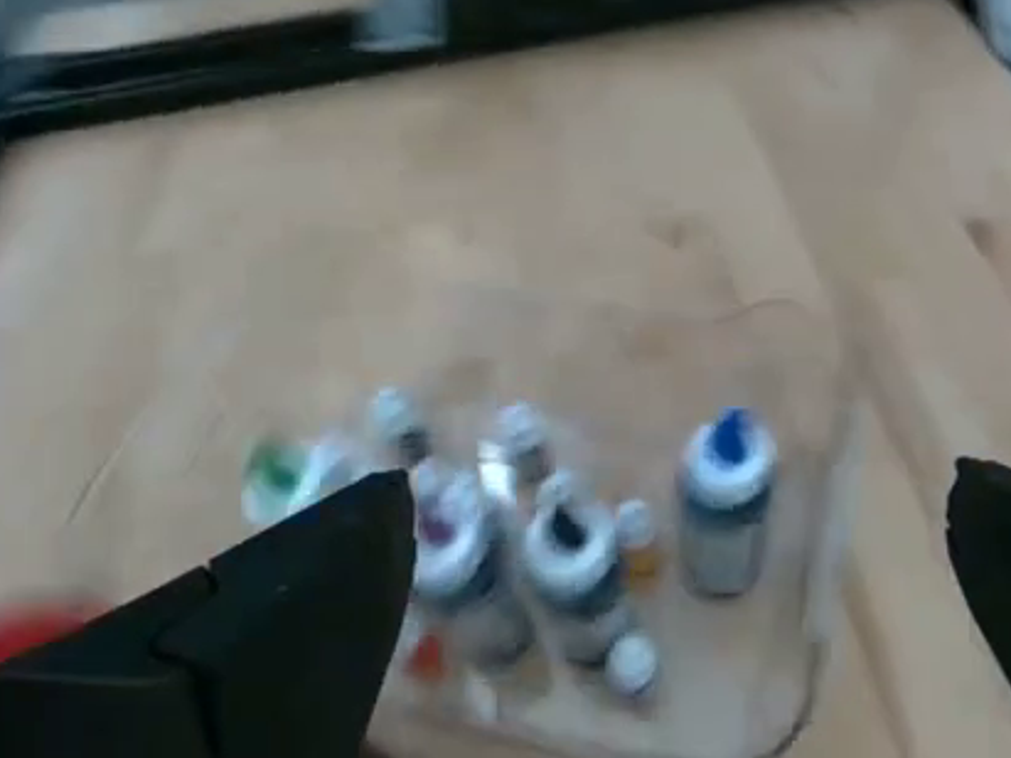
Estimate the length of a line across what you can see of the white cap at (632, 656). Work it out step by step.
Actual size ≈ 2.3 cm
Edges: (632, 633), (632, 695)
Apparent size = 695 − 633 = 62 px
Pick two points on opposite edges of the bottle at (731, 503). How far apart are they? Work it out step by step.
Actual size ≈ 3.2 cm
Edges: (679, 495), (766, 509)
Apparent size = √((766 − 679)² + (509 − 495)²) = 88 px
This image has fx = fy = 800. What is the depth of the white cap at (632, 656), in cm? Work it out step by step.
Depth = focal length × actual size ÷ apparent size = 800 × 2.3 ÷ 62 = 29.7 cm
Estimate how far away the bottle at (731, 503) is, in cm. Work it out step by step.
Depth = focal length × actual size ÷ apparent size = 800 × 3.2 ÷ 88 = 29.1 cm
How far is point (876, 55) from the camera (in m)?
0.56
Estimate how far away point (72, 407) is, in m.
0.43
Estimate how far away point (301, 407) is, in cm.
41.8
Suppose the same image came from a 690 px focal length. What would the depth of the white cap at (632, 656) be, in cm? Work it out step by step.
Depth = focal length × actual size ÷ apparent size = 690 × 2.3 ÷ 62 = 25.6 cm
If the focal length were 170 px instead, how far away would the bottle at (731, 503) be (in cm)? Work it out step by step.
Depth = focal length × actual size ÷ apparent size = 170 × 3.2 ÷ 88 = 6.2 cm
